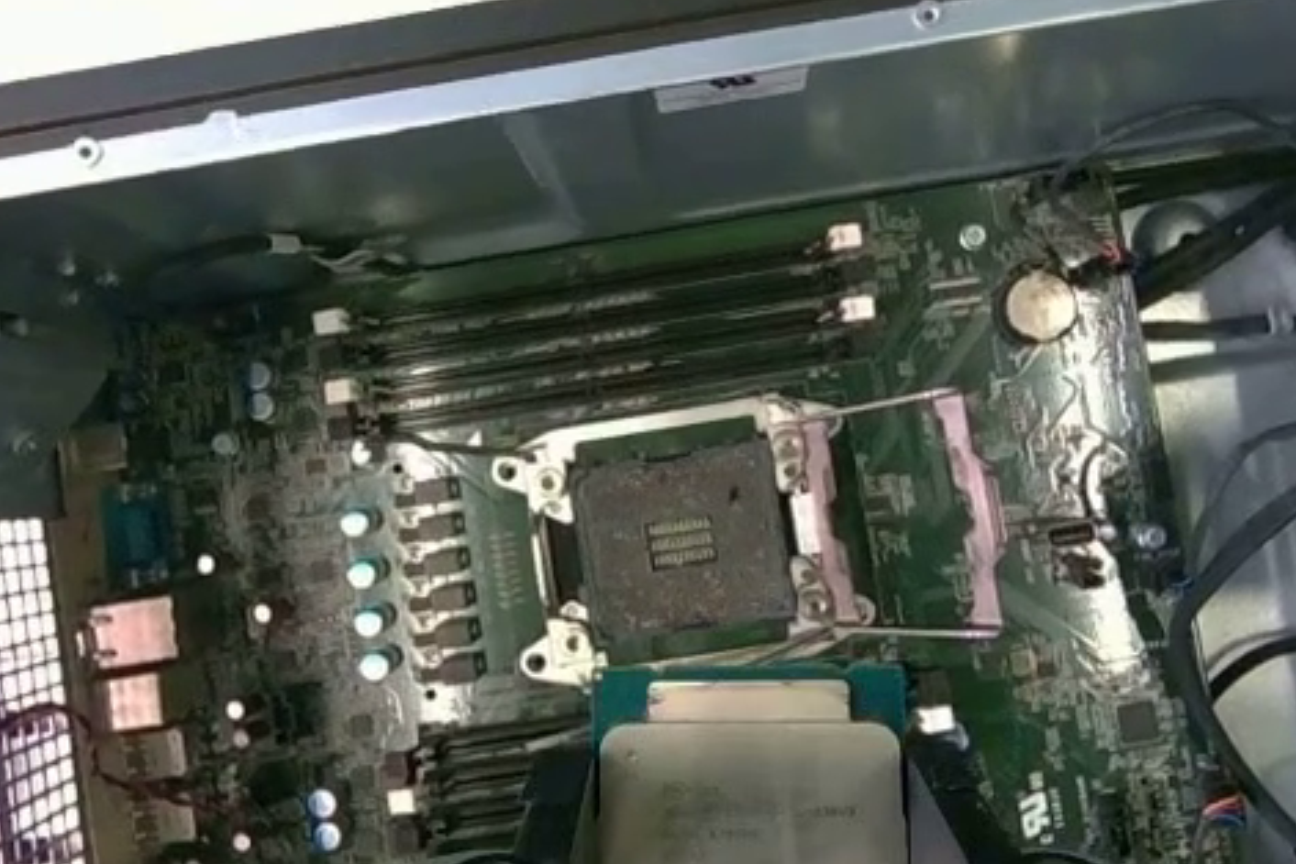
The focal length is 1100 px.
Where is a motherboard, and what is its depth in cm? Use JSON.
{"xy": [425, 499], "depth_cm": 31.5}
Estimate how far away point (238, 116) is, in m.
0.176
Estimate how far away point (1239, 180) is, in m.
0.336
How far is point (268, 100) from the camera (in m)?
0.176
